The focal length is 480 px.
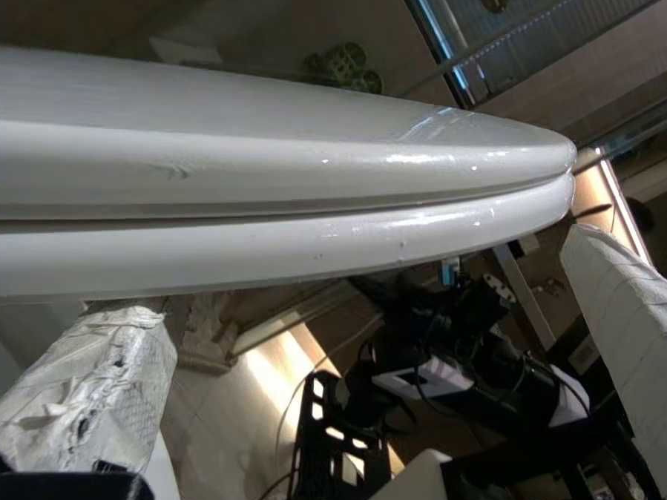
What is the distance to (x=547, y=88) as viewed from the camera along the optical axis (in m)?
1.478

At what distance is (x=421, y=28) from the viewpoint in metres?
1.498

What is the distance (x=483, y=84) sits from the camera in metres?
1.556

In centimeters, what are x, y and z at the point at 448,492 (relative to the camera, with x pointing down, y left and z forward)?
(19.5, -9.2, 37.9)

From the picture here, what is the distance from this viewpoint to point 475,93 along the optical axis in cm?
156.8

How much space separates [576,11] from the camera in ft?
4.839

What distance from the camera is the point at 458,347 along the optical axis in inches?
25.44

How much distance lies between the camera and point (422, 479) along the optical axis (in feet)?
1.399

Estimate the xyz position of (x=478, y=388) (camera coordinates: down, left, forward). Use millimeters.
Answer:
(189, -198, 651)

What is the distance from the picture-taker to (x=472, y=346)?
63.8 cm

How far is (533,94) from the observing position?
148.7 cm

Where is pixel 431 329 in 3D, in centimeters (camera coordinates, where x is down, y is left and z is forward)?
(10.5, -13.0, 63.7)
